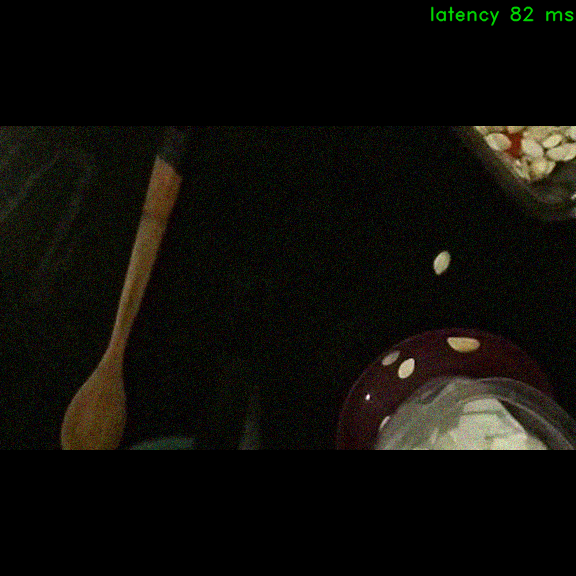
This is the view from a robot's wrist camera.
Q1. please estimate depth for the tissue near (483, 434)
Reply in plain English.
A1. The tissue near (483, 434) is at a depth of 631 millimeters.

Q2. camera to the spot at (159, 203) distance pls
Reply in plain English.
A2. Looking through the camera, the spot at (159, 203) is about 600 millimeters away.

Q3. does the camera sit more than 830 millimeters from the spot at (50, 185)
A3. No.

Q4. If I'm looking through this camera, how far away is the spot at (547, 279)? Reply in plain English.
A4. The scene depth at the spot at (547, 279) is 656 millimeters.

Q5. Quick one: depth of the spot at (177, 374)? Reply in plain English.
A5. From the viewpoint of this photo, the spot at (177, 374) is 651 millimeters away.

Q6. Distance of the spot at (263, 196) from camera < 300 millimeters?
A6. No.

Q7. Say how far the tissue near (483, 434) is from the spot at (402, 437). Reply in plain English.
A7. distance from the tissue near (483, 434) to the spot at (402, 437) is roughly 79 millimeters

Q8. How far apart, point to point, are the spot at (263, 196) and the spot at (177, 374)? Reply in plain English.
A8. distance from the spot at (263, 196) to the spot at (177, 374) is roughly 157 millimeters

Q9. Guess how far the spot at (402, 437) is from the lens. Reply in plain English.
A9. Along the camera's viewing axis, the spot at (402, 437) is 593 millimeters out.

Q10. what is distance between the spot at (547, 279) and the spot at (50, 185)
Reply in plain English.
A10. The spot at (547, 279) and the spot at (50, 185) are 389 millimeters apart.

